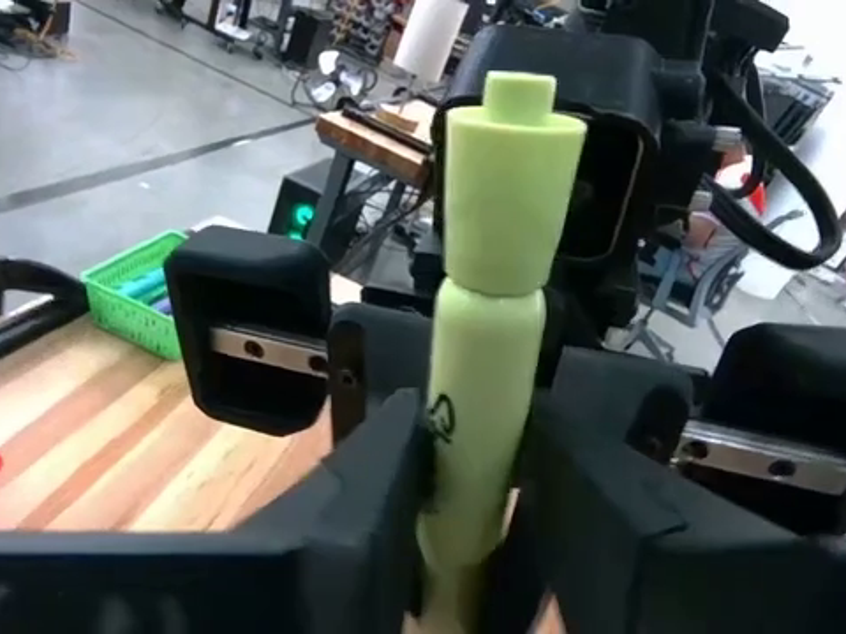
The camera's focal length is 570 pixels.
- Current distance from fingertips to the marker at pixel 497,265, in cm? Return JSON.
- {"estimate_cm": 4.1}
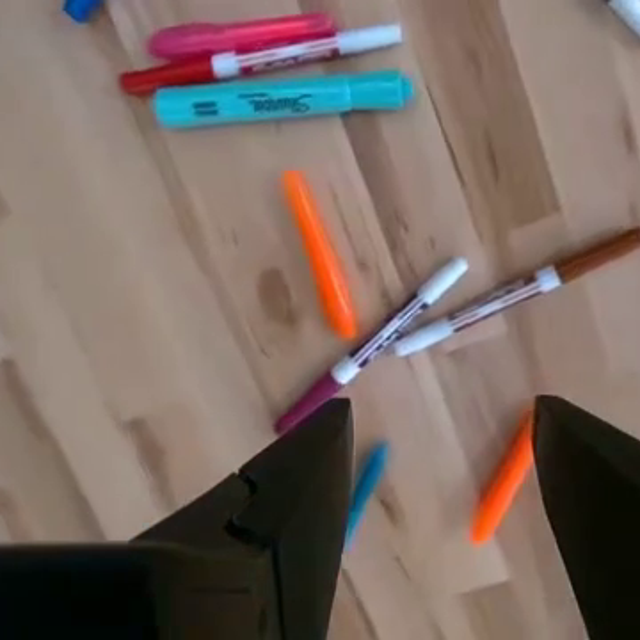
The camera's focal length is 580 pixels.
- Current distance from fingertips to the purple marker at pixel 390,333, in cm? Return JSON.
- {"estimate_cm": 19.4}
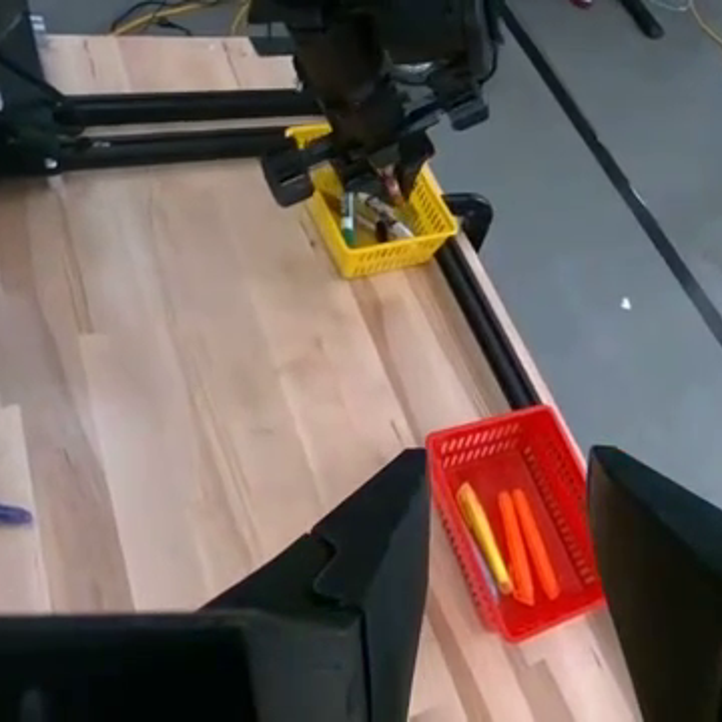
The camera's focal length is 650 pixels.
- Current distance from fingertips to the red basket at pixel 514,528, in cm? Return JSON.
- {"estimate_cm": 40.9}
